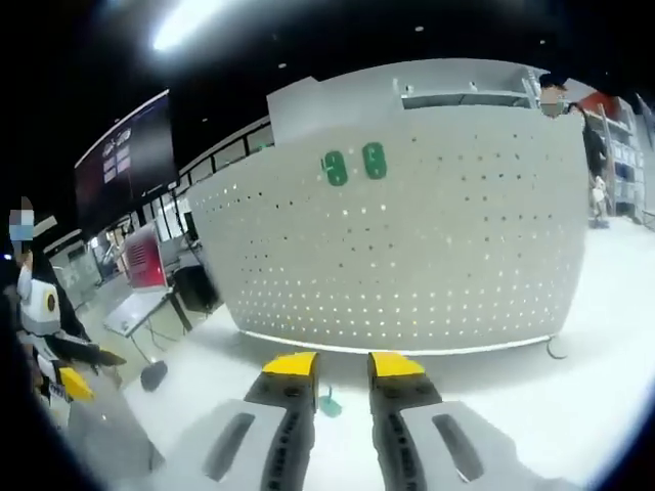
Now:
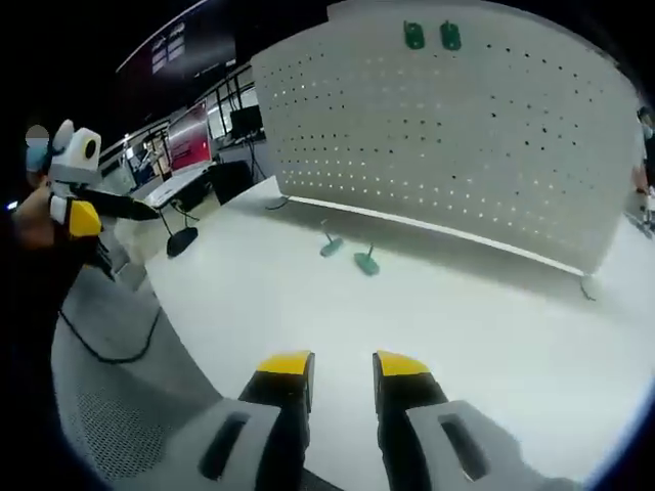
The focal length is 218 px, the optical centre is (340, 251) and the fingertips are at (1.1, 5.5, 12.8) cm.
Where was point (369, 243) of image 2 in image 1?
[328, 382]
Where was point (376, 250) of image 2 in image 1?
[335, 390]
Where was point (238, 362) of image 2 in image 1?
out of view
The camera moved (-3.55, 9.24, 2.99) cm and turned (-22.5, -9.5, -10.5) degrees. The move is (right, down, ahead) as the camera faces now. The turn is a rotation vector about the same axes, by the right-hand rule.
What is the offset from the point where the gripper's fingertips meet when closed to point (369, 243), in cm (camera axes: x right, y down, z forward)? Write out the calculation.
Match in image 1: (328, 382)
Lens distortion: too large to triangulate
Depth ≈ 34.2 cm
Right of the camera = (x − centre x) × depth / focal length = (369 − 340) × 34.2 / 218 = 4.5 cm
Down from the camera = (y − centre y) × depth / focal length = (243 − 251) × 34.2 / 218 = -1.3 cm
Offset = (right, down, depth) − fingertips = (4.5, -1.3, 34.2) − (1.1, 5.5, 12.8) = (3.4, -6.8, 21.4) cm
Would the fingertips close on that exact spot? no
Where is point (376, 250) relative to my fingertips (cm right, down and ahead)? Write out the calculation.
Match in image 1: (335, 390)
Lens distortion: too large to triangulate
Depth ≈ 32.8 cm
Right of the camera = (x − centre x) × depth / focal length = (376 − 340) × 32.8 / 218 = 5.4 cm
Down from the camera = (y − centre y) × depth / focal length = (250 − 251) × 32.8 / 218 = -0.2 cm
Offset = (right, down, depth) − fingertips = (5.4, -0.2, 32.8) − (1.1, 5.5, 12.8) = (4.3, -5.7, 20.0) cm
Would the fingertips close on that exact spot? no
